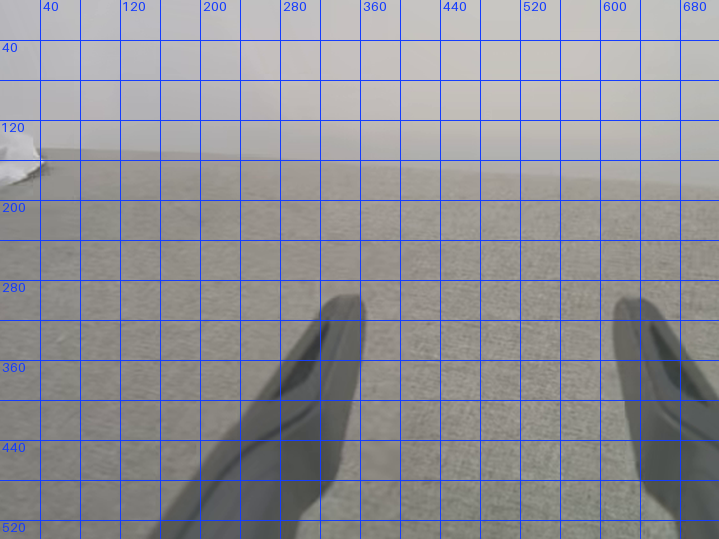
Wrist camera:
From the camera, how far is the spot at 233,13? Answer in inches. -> 21.8
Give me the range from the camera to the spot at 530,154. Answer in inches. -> 19.8
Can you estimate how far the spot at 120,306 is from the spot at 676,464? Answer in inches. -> 10.6
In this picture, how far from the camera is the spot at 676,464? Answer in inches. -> 3.1
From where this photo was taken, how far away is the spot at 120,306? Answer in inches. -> 12.0
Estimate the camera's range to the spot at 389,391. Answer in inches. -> 8.8
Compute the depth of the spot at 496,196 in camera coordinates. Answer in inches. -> 12.7
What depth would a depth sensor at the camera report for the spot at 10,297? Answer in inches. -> 13.2
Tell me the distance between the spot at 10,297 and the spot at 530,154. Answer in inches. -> 14.3
